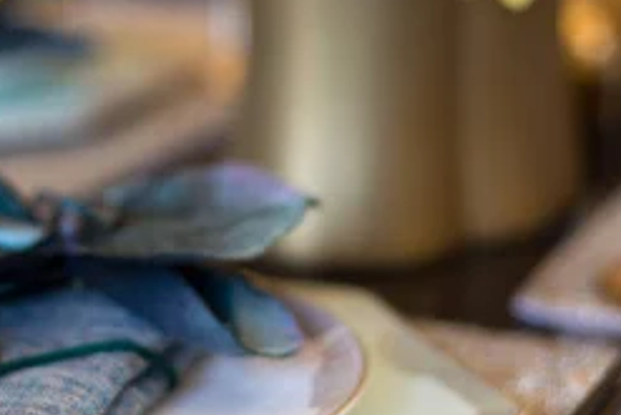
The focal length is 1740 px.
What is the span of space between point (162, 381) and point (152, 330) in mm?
25

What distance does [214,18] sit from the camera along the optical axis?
4.56 feet

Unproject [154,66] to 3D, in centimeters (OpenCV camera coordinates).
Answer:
(-10, -9, 115)

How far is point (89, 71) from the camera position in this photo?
113 centimetres

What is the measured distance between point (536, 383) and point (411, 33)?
23 cm

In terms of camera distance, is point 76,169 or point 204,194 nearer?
point 204,194

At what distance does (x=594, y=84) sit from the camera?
43.3 inches

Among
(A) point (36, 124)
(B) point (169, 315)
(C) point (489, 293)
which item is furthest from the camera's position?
(A) point (36, 124)

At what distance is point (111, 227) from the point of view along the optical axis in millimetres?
676

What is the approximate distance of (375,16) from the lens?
0.88m

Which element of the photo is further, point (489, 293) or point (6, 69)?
point (6, 69)

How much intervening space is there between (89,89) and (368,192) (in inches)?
10.6

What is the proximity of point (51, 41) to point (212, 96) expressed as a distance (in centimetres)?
13

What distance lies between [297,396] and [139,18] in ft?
2.70

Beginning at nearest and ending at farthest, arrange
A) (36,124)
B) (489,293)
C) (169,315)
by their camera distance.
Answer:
(169,315) < (489,293) < (36,124)

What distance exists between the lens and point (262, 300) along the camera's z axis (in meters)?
0.65

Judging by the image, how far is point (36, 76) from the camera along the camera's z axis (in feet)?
3.55

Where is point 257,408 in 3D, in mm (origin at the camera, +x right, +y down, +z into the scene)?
(-18, 70, 604)

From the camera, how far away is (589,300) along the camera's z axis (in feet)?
2.74

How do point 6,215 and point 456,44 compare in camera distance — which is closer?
point 6,215

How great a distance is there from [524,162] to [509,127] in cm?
2

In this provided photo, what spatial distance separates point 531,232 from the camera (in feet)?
3.10

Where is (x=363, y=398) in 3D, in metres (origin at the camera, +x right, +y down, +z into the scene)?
(0.02, 0.07, 0.65)
